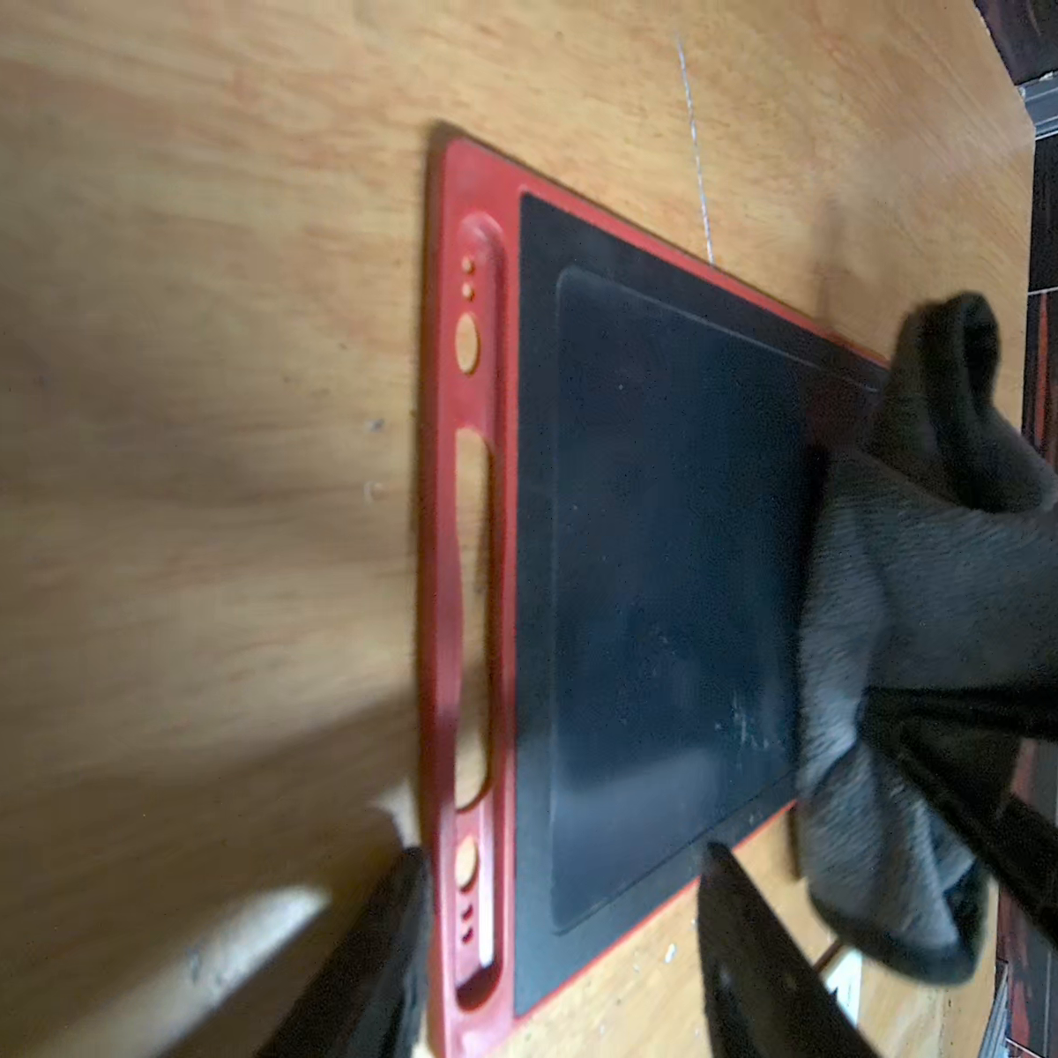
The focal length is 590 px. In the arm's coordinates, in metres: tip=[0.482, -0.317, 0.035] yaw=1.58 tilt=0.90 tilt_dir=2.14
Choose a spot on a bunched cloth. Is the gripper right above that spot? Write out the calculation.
Bunched cloth: at (967, 587)
Spot straight below the gripper: (488, 835)
Error right in the picture ≈ 0.116 m
Error up in the picture ≈ 0.035 m
Picture right, in the arm's axes = (cos(yaw), sin(yaw)) = (cos(1.58), sin(1.58)) = (-0.009, 1.000)
Picture up, in the arm's axes = (-sin(yaw), cos(yaw)) = (-1.000, -0.009)
Move = error right · picture right + error up · picture up = 0.116 · (-0.009, 1.000) + 0.035 · (-1.000, -0.009) = (-0.036, 0.116) m
Goal = tip + move = (0.482, -0.317) + (-0.036, 0.116) = (0.446, -0.201) m
Length of the move = √((-0.036)² + 0.116²) = 0.121 m
Lined up (within 0.02 m)? 0.121 ≥ 0.02, so no
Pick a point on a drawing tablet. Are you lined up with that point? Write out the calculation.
Drawing tablet: at (666, 587)
Spot straight below the gripper: (488, 835)
Error right in the picture ≈ 0.050 m
Error up in the picture ≈ 0.038 m
Picture right, in the arm's axes = (cos(yaw), sin(yaw)) = (cos(1.58), sin(1.58)) = (-0.009, 1.000)
Picture up, in the arm's axes = (-sin(yaw), cos(yaw)) = (-1.000, -0.009)
Move = error right · picture right + error up · picture up = 0.050 · (-0.009, 1.000) + 0.038 · (-1.000, -0.009) = (-0.038, 0.050) m
Goal = tip + move = (0.482, -0.317) + (-0.038, 0.050) = (0.444, -0.267) m
Length of the move = √((-0.038)² + 0.050²) = 0.063 m
Lined up (within 0.02 m)? 0.063 ≥ 0.02, so no
